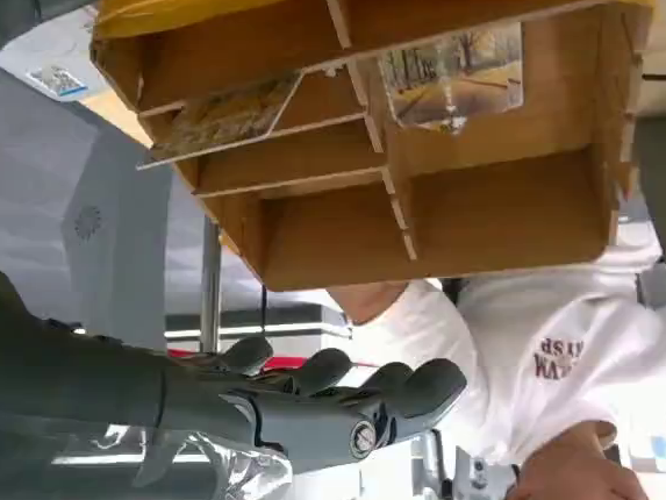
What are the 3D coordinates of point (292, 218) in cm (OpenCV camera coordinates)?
(-2.7, -2.1, 32.5)

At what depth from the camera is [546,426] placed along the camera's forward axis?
768mm

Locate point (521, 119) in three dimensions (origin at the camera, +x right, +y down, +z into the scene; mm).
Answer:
(97, -67, 264)

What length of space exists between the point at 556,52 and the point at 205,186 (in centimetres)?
17.9

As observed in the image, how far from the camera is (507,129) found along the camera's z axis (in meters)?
0.270

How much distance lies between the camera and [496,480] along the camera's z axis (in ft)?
5.697

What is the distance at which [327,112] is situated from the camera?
8.35 inches

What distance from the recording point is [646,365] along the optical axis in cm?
78.0

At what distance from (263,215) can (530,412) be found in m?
0.623

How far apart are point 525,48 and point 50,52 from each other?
0.237m

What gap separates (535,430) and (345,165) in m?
0.692

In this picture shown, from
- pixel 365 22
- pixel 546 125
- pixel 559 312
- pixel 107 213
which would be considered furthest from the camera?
pixel 107 213

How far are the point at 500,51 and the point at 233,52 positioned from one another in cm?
11.8

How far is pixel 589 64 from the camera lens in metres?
0.238

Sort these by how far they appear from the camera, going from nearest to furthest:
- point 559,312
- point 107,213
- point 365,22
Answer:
point 365,22
point 559,312
point 107,213

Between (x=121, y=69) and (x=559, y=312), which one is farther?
(x=559, y=312)

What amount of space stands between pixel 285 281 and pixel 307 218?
0.141 ft

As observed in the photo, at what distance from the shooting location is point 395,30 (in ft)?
0.610

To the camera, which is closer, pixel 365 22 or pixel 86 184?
pixel 365 22

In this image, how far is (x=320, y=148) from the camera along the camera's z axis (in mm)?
242

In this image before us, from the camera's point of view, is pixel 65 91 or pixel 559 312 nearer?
pixel 65 91

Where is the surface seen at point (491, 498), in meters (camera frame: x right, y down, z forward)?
(0.541, 0.854, 1.728)

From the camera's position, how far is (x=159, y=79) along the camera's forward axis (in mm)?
221
